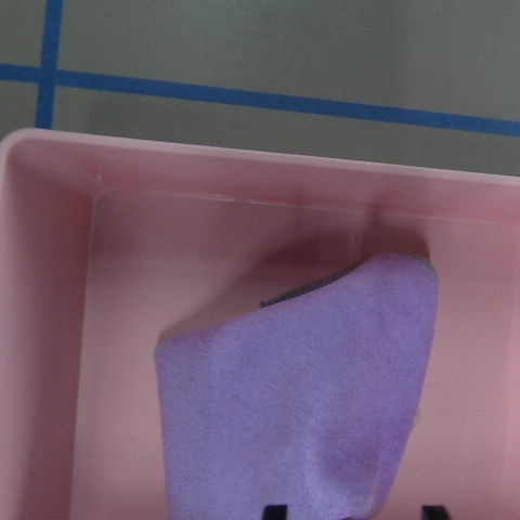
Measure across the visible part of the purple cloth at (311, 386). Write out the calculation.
Real size ≈ 15.6 cm
Edges: (159, 386), (421, 386)
Size in pixels = 421 - 159 = 262 px
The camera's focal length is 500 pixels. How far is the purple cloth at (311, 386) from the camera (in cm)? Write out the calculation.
Distance from the camera = focal length · real size / size in pixels = 500 · 15.6 / 262 = 29.8 cm
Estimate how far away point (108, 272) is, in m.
0.308
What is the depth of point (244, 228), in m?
0.317
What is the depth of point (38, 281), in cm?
25.1
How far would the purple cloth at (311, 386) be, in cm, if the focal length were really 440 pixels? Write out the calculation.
Distance from the camera = focal length · real size / size in pixels = 440 · 15.6 / 262 = 26.2 cm
